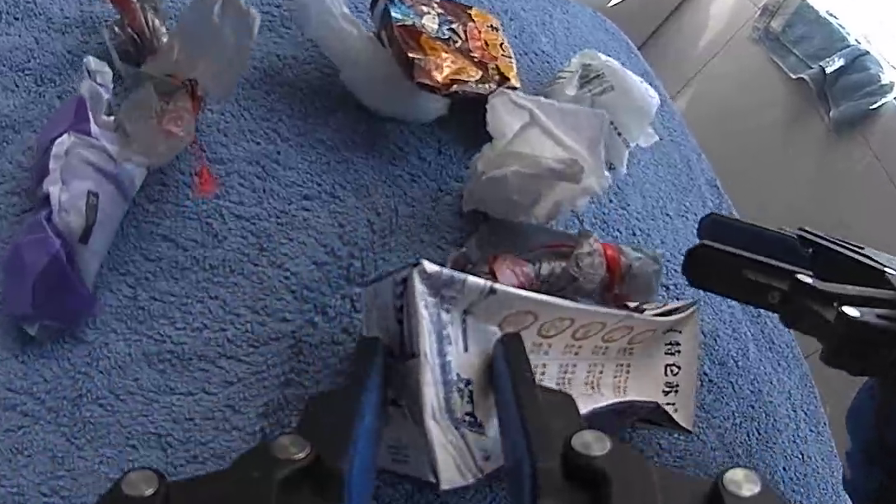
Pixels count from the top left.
**From this view, does the white tissue at (541, 166) appear narrower than 30 mm? Return a boolean.**
False

**Compared to the brown snack wrapper at (445, 44), is the white tissue at (541, 166) down or up on screen?**
Down

